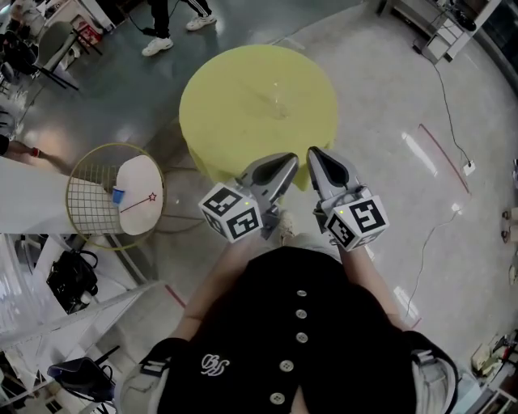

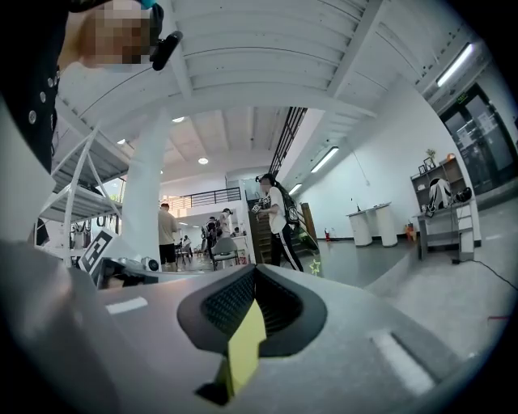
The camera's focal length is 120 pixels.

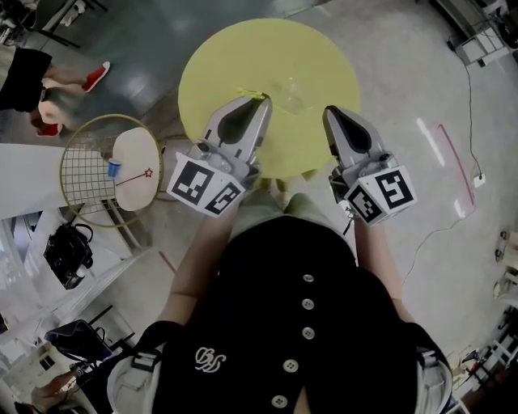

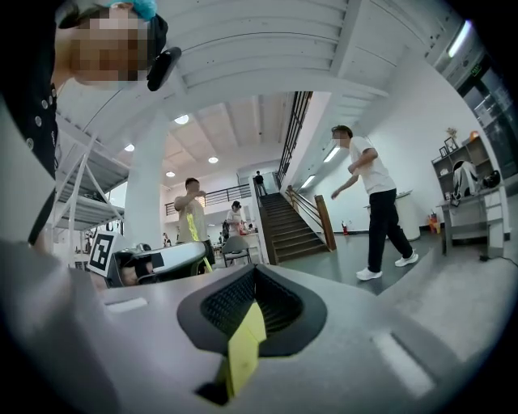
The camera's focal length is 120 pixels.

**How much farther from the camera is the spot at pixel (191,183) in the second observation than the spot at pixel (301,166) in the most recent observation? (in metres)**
3.65 metres

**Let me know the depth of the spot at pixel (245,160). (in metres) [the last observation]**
approximately 7.29 metres

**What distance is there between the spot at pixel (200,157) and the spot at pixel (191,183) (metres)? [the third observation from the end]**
approximately 1.81 metres

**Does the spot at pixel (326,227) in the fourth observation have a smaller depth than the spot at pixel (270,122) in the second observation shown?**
yes

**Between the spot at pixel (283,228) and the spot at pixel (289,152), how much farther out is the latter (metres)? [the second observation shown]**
approximately 1.61 metres

